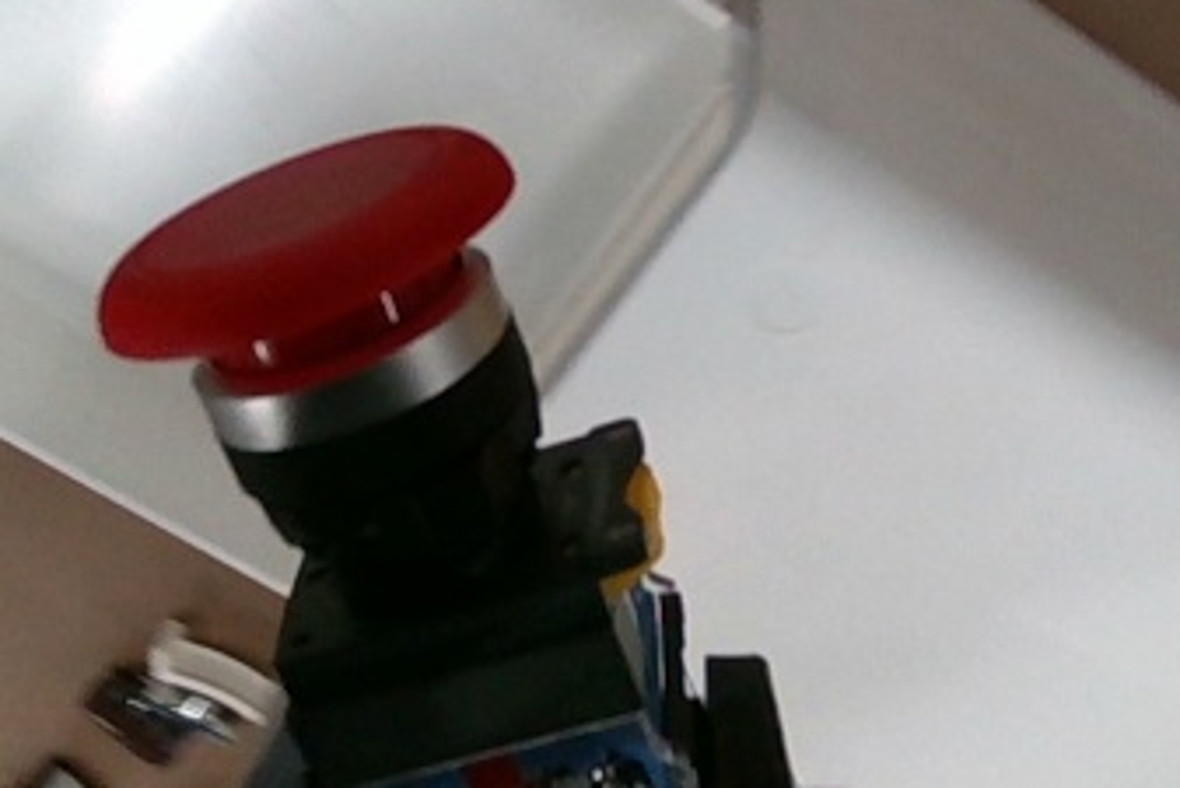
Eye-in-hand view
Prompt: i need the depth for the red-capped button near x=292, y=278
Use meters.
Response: 0.111 meters

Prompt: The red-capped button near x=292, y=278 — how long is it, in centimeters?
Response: 3.7 centimeters

